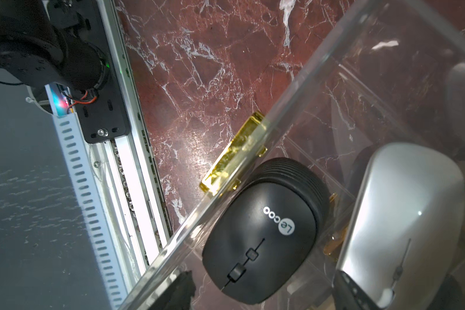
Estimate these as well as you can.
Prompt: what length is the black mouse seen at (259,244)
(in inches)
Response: roughly 3.8 in

